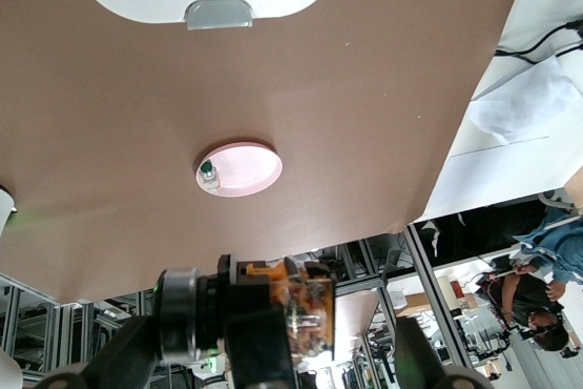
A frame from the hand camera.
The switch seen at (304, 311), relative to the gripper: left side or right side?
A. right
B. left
A
